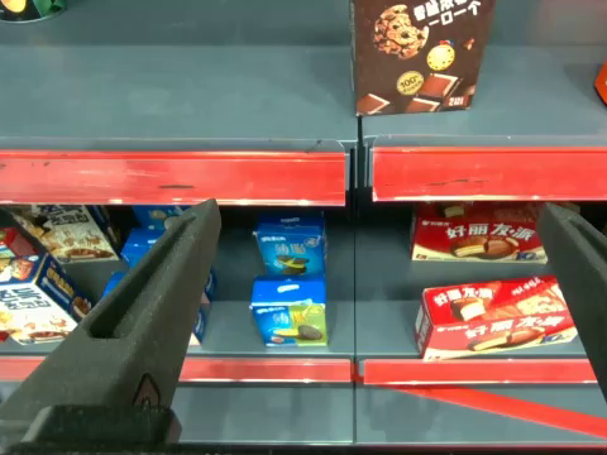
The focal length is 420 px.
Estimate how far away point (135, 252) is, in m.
0.61
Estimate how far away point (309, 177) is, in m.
0.30
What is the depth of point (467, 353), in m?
0.60
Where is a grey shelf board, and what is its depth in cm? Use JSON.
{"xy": [538, 106], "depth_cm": 31.6}
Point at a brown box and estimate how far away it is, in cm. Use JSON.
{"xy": [420, 38], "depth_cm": 27.0}
